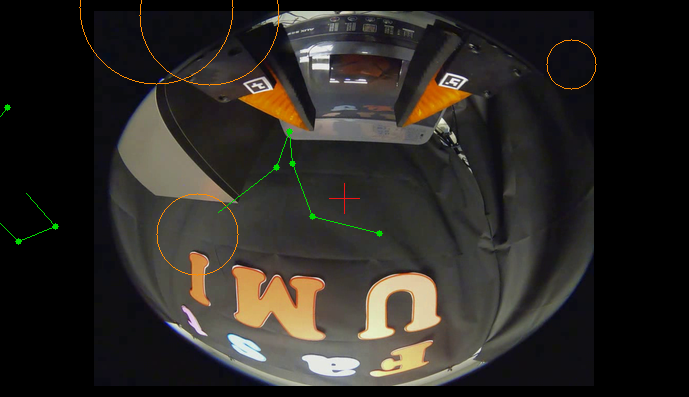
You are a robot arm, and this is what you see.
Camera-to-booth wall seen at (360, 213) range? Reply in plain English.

The distance from the camera to the booth wall seen at (360, 213) comes out to 62.0 cm.

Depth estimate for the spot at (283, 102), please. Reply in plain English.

The depth at the spot at (283, 102) is 9.1 cm.

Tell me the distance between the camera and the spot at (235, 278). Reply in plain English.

The range from the camera to the spot at (235, 278) is 47.4 cm.

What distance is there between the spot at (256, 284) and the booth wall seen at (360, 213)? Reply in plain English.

From the spot at (256, 284) to the booth wall seen at (360, 213) it is 51.2 cm.

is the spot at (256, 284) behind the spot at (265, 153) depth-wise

no

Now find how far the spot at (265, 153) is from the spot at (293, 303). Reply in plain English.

The distance separating the spot at (293, 303) and the spot at (265, 153) is roughly 74.5 cm.

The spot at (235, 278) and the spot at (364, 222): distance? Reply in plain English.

Measured point to point, the spot at (235, 278) and the spot at (364, 222) are 58.4 cm apart.

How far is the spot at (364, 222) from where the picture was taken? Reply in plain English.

Judging by eye, the spot at (364, 222) is 60.5 cm from the camera.

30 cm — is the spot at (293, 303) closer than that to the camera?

no

